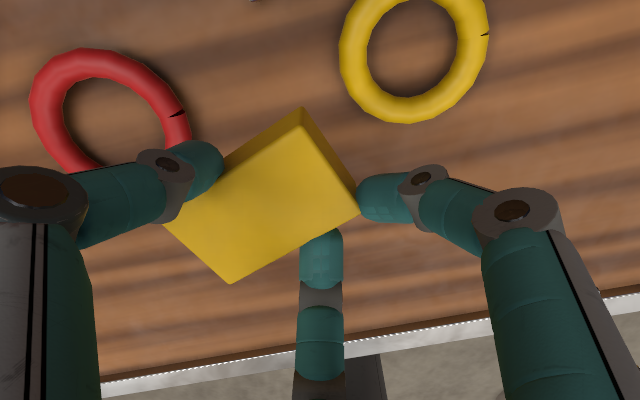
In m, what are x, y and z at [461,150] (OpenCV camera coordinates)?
(0.108, -0.038, 0.258)

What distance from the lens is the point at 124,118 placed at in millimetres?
244

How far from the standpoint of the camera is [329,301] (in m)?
0.154

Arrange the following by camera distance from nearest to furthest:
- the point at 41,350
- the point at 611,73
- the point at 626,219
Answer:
the point at 41,350 < the point at 611,73 < the point at 626,219

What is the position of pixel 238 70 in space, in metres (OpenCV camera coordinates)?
(-0.055, -0.087, 0.227)

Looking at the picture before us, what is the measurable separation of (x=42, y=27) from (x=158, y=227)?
160mm

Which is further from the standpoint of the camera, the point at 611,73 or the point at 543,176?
the point at 543,176

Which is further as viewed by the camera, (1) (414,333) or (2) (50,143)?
(1) (414,333)

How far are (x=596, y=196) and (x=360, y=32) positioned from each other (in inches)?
9.47

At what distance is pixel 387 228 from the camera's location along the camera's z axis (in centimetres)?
29.5

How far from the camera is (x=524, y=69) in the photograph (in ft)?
0.748

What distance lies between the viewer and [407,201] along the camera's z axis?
0.129 meters

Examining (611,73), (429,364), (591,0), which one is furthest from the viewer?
(429,364)

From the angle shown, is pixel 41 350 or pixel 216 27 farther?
pixel 216 27

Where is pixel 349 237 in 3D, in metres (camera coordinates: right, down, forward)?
(0.026, 0.033, 0.300)

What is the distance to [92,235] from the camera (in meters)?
0.091

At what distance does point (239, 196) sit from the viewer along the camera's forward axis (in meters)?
0.146

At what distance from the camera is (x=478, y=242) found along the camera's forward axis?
0.331ft

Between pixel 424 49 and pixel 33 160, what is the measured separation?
0.987 ft

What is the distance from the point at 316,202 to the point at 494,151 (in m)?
0.179

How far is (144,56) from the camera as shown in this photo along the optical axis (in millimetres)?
223

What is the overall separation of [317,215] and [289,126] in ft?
0.135

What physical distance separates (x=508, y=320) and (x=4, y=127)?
33.3 cm
